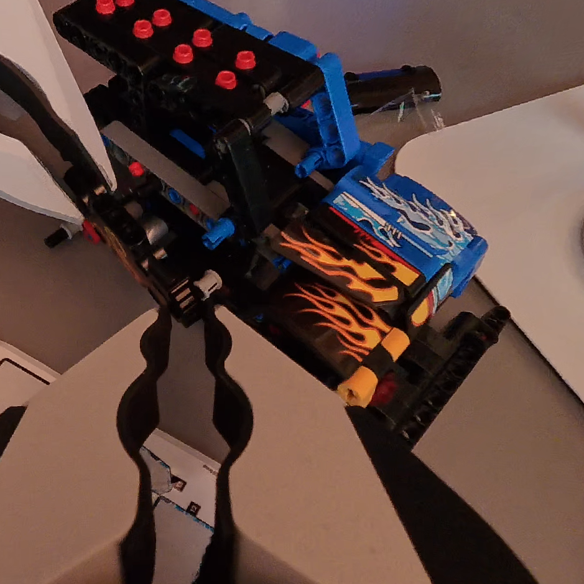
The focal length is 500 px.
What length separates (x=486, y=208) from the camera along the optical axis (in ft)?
0.861

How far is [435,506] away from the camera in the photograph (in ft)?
0.256

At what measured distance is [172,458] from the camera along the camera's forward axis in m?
0.165

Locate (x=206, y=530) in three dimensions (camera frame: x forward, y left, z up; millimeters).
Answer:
(154, 30, -79)

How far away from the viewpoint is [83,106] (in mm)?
156

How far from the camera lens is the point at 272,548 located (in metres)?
0.065

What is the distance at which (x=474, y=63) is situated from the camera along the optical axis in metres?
0.336

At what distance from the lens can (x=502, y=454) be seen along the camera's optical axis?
194mm

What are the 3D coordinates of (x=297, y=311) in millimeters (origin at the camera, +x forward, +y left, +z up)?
(145, 1, -7)

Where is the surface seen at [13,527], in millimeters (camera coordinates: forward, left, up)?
(60, 40, -33)

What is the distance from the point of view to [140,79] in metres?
0.150

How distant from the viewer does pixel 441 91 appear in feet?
0.996
